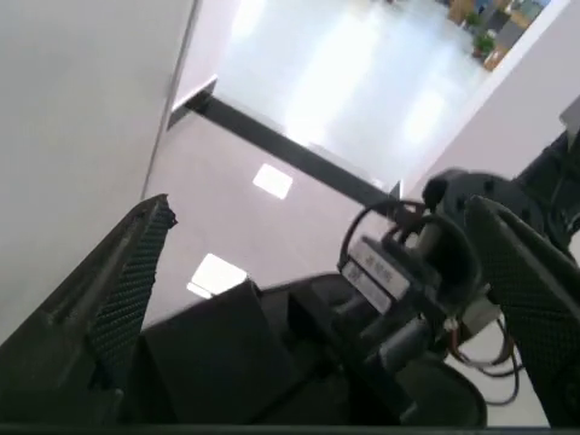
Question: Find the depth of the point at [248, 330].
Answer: 25.1 centimeters

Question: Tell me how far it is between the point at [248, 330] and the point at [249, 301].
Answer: 2.1 centimeters

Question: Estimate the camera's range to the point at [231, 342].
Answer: 24.5 centimeters

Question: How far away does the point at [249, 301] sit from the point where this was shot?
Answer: 26.5 centimeters

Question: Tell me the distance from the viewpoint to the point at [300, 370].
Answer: 24.1 centimeters

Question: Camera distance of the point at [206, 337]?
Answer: 24.6 centimeters

